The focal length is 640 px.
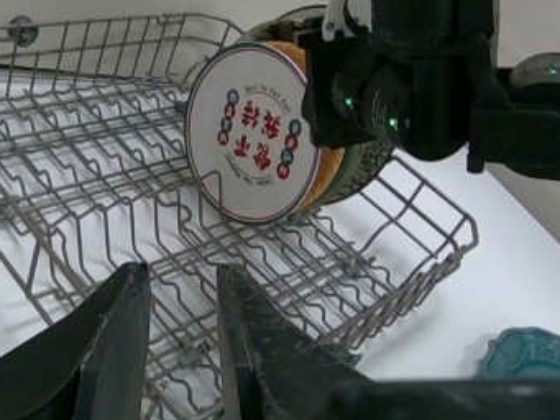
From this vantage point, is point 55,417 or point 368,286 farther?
point 368,286

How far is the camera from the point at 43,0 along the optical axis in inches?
27.27

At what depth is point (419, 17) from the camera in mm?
369

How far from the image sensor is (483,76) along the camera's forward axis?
37.1 centimetres

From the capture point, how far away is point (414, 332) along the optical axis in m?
0.655

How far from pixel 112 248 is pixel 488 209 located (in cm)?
54.9

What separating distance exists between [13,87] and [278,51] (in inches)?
12.03

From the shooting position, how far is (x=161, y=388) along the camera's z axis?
479 mm

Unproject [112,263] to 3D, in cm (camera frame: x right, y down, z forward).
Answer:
(-14.8, 4.7, 55.5)

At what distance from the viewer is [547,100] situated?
1.188 ft

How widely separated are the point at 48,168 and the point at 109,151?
0.075m

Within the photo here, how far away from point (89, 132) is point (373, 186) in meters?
0.357

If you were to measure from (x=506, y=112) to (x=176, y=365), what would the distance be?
0.302m

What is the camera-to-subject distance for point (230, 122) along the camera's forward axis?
654mm

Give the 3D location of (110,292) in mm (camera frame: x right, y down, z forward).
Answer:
(-32, 16, 117)

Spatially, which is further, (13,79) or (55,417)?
(13,79)

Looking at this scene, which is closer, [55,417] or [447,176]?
[55,417]

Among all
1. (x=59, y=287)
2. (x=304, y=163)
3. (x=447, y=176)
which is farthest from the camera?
(x=447, y=176)

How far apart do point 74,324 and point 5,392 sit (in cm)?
2.9

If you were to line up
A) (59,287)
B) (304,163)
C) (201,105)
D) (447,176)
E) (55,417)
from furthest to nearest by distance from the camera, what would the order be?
(447,176) > (201,105) > (304,163) > (59,287) > (55,417)

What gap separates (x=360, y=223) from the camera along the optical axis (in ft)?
2.472

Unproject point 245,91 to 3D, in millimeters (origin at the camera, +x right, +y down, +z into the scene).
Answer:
(-35, -118, 637)

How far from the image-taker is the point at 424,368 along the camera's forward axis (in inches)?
24.62
